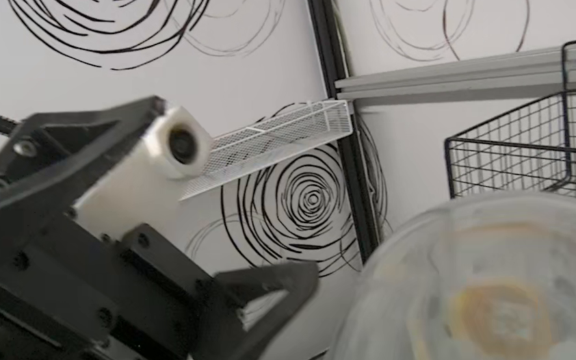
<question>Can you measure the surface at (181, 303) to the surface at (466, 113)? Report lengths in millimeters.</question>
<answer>506</answer>
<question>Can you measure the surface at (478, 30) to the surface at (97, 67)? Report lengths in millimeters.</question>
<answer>515</answer>
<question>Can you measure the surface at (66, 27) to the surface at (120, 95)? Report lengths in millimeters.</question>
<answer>108</answer>
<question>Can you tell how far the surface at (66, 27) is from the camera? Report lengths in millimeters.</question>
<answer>655</answer>
